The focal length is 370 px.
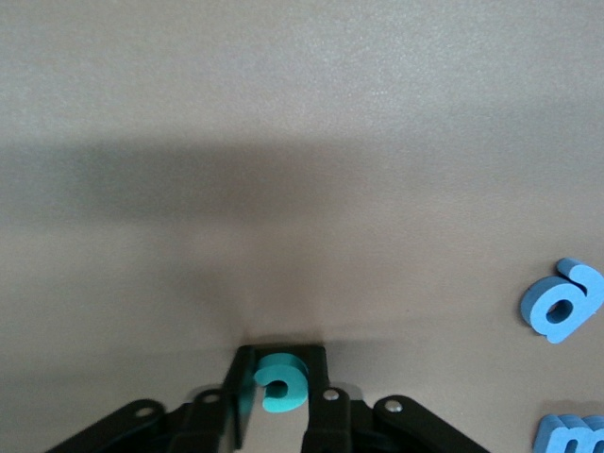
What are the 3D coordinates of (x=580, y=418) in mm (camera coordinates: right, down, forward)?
(133, 90, 175)

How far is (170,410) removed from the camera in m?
0.16

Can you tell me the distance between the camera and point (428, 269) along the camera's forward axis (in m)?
0.15

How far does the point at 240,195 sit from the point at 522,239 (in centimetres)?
11.4

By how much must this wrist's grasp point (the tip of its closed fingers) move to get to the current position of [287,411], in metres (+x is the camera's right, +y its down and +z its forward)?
(0.002, 0.020, 0.002)

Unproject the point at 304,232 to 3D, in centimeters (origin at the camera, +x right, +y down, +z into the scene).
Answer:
(0.0, 0.1, 14.2)

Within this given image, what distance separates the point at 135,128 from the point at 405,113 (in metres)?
0.10

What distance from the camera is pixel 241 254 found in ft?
0.47

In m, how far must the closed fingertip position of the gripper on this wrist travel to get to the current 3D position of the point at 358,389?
0.04

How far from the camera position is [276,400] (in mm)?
149

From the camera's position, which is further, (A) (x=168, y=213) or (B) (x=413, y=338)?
(B) (x=413, y=338)

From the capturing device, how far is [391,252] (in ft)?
0.48

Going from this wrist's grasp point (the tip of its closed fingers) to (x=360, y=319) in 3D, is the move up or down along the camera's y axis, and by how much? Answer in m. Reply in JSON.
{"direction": "up", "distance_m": 0.025}

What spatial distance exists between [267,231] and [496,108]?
9.6 cm

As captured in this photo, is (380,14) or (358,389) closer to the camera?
(380,14)

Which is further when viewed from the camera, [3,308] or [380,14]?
[3,308]

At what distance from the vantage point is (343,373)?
0.530 feet

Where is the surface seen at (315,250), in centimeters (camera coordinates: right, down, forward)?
(0.4, 0.8, 14.4)

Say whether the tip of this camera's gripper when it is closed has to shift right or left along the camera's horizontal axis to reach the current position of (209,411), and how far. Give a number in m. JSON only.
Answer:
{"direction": "left", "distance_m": 0.018}

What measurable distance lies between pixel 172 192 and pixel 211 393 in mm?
72

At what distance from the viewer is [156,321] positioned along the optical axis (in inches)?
5.92

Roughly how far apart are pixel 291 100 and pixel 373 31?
0.04m

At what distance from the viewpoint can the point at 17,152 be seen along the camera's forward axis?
129 millimetres

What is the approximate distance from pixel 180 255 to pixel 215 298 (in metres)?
0.02

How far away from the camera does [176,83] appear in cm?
12.5
